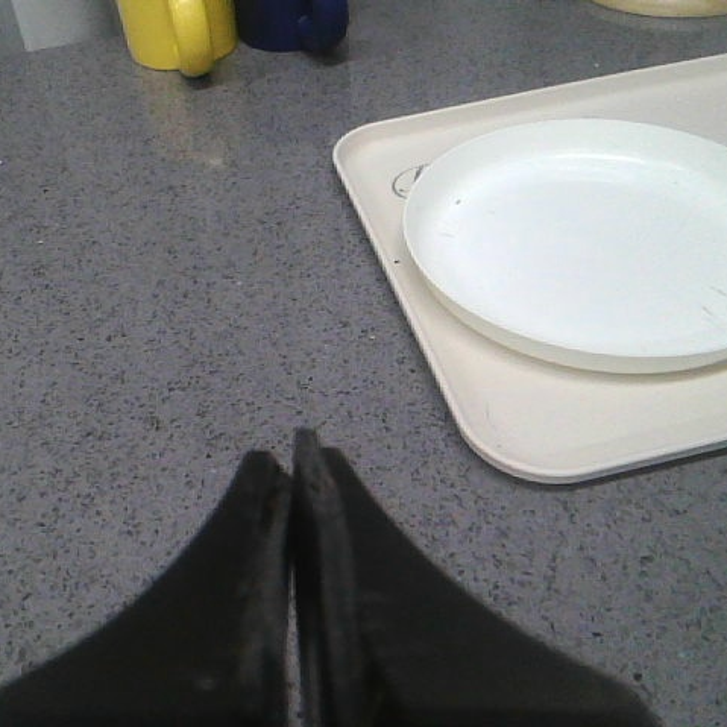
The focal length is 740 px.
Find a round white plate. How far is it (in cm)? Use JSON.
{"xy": [597, 243], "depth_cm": 36.8}
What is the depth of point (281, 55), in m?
0.571
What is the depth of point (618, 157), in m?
0.410
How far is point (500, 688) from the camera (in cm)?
5.9
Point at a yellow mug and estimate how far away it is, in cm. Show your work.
Location: (172, 34)
Edges: (126, 38), (236, 38)
Span in pixels = 236 − 126 = 110 px
True span ≈ 8.3 cm
Distance from the camera = focal length × true span ÷ span in pixels = 740 × 8.3 ÷ 110 = 55.8 cm
